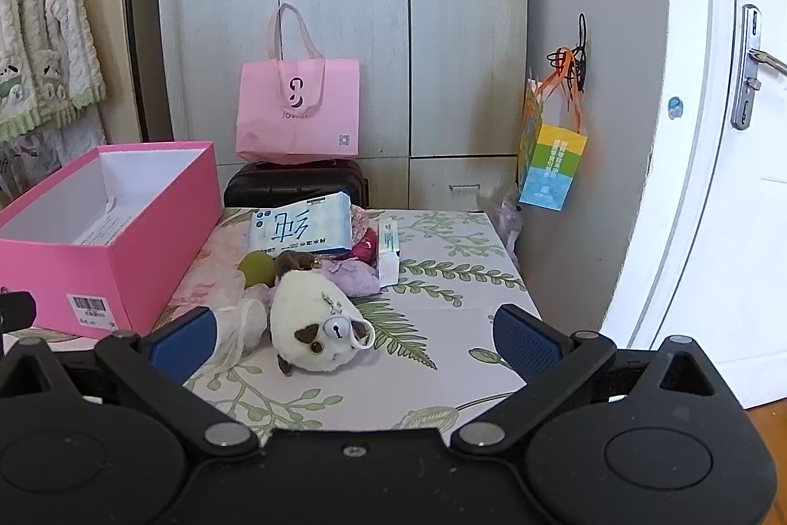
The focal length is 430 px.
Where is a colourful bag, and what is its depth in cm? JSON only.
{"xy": [296, 106], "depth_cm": 106.2}
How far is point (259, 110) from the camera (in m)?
1.066
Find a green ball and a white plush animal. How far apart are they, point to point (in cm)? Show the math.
Green ball: pixel (258, 268), depth ≈ 42.7 cm
White plush animal: pixel (319, 331), depth ≈ 31.8 cm
Difference in the image plane ≈ 7.7 cm
Depth difference = 42.7 - 31.8 = 10.9 cm
Distance = √(difference in the image plane² + depth difference²) = √(7.7² + 10.9²) = 13.3 cm
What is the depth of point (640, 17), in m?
0.557
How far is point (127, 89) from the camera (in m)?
1.233
